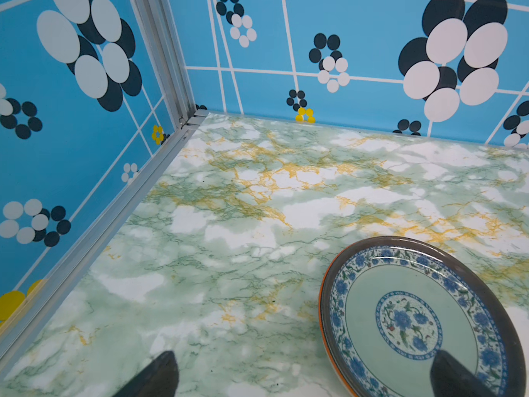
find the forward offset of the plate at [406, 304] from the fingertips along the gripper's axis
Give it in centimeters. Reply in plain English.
The remaining forward travel before the fingers are even with the plate at [406, 304] is 10.7 cm.
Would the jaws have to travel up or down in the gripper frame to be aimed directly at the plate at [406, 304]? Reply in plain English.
In gripper coordinates, the vertical direction toward the plate at [406, 304] is down.
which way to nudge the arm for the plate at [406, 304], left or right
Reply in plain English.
In the photo, the plate at [406, 304] is found to the right of the gripper.
